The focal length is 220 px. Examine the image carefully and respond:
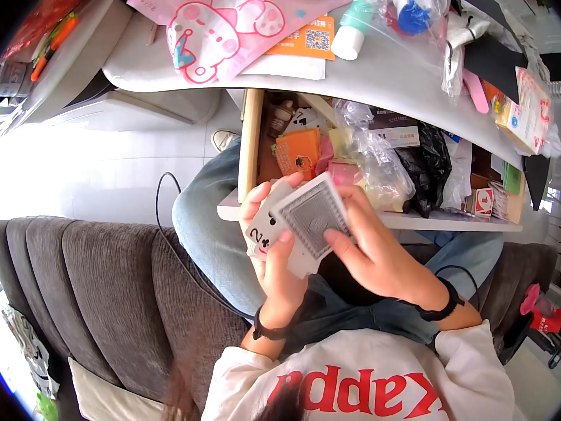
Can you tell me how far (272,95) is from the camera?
294mm

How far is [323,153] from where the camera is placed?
0.31 m

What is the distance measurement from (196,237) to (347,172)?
0.742ft

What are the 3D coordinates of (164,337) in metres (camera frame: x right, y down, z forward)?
(-0.286, 0.306, 0.402)

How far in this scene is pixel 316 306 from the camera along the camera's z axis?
0.28 meters

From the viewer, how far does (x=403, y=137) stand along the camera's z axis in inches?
10.63

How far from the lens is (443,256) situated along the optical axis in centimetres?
39.6

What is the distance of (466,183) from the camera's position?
0.29 metres

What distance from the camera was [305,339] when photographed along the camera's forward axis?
1.128 feet

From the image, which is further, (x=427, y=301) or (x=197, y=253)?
(x=197, y=253)

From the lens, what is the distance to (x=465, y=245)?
0.36 m

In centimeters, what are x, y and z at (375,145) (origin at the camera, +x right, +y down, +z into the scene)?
(12.8, -8.9, 26.4)

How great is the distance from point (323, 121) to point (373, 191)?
0.14 m

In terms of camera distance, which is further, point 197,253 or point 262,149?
point 262,149

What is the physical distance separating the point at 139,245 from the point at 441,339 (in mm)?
557

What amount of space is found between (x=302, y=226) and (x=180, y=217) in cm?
18.8

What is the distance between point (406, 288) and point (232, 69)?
261mm

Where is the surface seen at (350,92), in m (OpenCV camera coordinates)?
(0.065, -0.112, 0.176)

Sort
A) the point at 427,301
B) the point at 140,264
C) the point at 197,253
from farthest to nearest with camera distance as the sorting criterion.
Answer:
the point at 140,264, the point at 197,253, the point at 427,301

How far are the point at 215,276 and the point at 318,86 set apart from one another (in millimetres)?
282

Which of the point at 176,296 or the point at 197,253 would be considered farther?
the point at 176,296

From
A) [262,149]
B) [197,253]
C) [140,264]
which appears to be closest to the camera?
[197,253]

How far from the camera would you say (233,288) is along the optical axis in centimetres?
30.8
